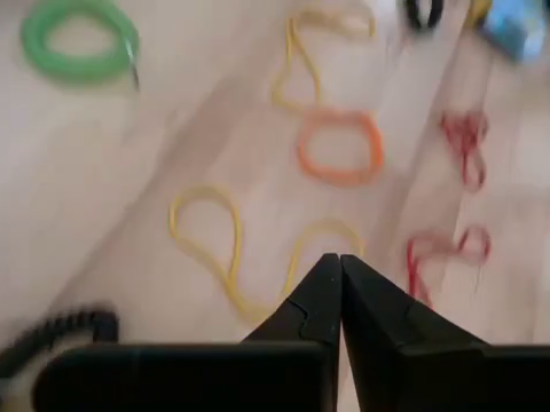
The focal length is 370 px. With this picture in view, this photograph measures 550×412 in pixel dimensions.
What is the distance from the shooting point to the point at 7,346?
14.7 centimetres

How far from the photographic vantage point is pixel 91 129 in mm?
184

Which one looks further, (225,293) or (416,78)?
(416,78)

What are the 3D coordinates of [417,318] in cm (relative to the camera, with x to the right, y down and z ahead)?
(2.6, 2.0, 6.4)

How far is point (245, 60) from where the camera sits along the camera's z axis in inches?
9.10

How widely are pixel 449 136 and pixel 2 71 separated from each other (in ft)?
0.923

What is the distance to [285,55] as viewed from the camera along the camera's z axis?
0.802 ft

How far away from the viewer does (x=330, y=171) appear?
9.02 inches

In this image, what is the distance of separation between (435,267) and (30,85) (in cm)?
24.7

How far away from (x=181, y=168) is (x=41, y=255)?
0.234 feet

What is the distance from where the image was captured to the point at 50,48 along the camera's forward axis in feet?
0.617

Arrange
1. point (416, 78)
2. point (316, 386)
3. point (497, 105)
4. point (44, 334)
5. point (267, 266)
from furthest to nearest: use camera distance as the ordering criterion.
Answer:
point (497, 105) → point (416, 78) → point (267, 266) → point (44, 334) → point (316, 386)

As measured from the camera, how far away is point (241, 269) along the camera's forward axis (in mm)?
189

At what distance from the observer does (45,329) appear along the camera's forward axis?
0.489ft

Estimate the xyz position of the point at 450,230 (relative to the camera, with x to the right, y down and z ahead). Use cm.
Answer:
(12.5, 1.8, 25.4)

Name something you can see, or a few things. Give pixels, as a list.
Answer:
- orange band (339, 145)
- yellow band (212, 247)

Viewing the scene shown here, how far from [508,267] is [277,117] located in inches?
8.07

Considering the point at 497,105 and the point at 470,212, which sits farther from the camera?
the point at 497,105
